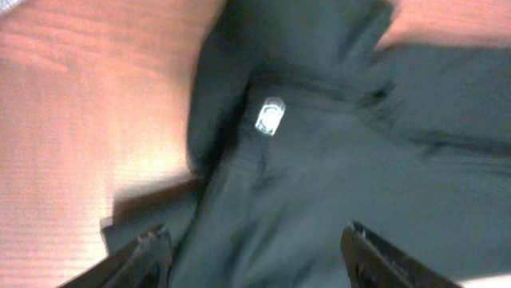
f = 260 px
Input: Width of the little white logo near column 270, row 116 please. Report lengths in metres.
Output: 0.020 m
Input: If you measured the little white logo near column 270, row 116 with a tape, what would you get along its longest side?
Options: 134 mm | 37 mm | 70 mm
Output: 37 mm
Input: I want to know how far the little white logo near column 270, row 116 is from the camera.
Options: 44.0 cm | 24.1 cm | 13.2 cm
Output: 24.1 cm
